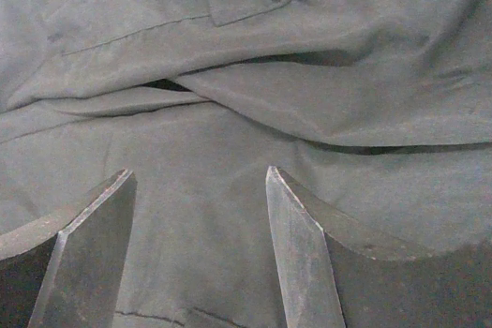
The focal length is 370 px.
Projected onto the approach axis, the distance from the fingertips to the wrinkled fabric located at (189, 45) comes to 3.9 in.
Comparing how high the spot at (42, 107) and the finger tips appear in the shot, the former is higher.
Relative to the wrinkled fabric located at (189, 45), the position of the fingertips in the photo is lower.
